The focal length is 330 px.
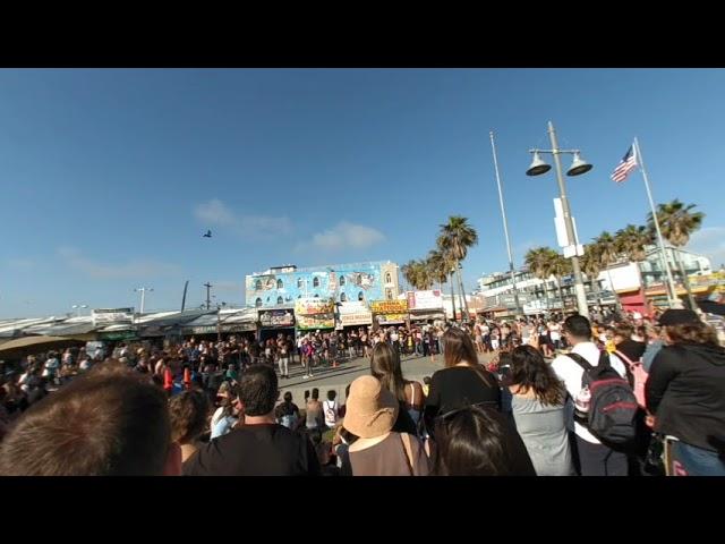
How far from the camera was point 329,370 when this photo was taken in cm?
1750

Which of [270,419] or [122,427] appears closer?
[122,427]

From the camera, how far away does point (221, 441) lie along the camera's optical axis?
2000mm

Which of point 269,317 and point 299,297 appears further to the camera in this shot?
point 299,297

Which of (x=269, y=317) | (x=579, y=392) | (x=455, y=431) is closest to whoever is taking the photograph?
(x=455, y=431)

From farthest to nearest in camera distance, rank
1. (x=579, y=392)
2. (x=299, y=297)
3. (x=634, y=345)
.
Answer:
(x=299, y=297), (x=634, y=345), (x=579, y=392)

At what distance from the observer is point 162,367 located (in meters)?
9.41

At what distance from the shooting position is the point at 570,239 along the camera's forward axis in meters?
7.85

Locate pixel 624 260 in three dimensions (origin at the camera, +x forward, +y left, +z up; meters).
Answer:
(46.72, -37.23, 1.69)

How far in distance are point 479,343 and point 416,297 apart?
46.2 ft

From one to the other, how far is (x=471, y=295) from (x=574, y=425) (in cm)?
6204

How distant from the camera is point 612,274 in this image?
44844mm

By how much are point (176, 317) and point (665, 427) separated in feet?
114

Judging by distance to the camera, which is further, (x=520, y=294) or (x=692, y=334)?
(x=520, y=294)

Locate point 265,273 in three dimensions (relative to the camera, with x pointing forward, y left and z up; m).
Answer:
(46.41, 13.66, -0.24)

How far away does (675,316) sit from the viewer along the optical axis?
2.84 meters

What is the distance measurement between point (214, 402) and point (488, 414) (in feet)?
25.9

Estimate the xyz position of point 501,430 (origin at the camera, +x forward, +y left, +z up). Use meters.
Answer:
(1.46, -0.62, -0.70)

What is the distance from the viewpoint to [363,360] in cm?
2016

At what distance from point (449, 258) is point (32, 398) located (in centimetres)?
3098

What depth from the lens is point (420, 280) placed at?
149ft

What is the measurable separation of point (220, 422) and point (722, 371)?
5412 millimetres

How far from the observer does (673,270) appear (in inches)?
2056
